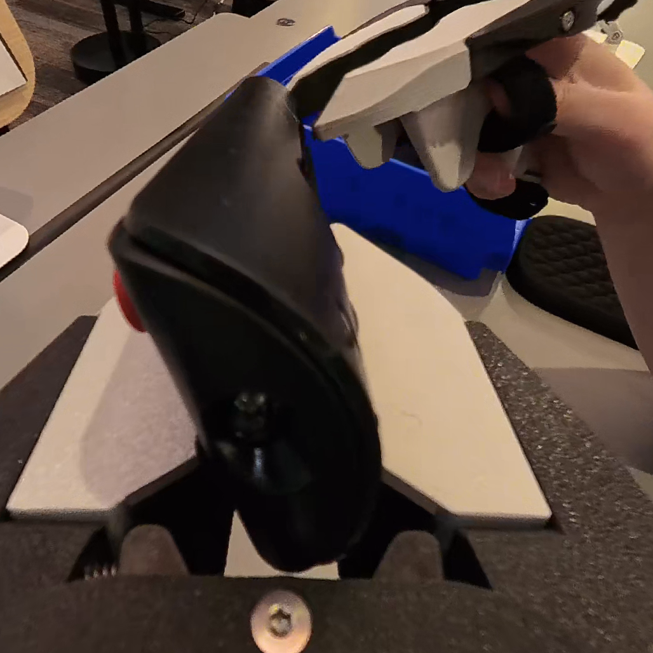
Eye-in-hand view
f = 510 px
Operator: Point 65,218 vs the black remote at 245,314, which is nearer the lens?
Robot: The black remote at 245,314.
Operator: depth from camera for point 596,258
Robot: 49.6cm.
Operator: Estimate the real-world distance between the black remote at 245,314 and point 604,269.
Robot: 51.3cm.
